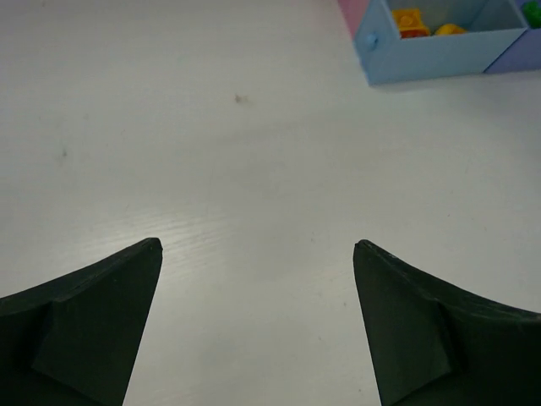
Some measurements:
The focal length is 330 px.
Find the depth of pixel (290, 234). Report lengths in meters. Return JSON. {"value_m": 0.327}
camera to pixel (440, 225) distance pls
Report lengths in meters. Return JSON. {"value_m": 0.350}
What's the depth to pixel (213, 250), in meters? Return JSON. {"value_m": 0.312}
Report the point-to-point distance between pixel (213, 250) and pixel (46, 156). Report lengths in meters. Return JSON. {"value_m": 0.193}
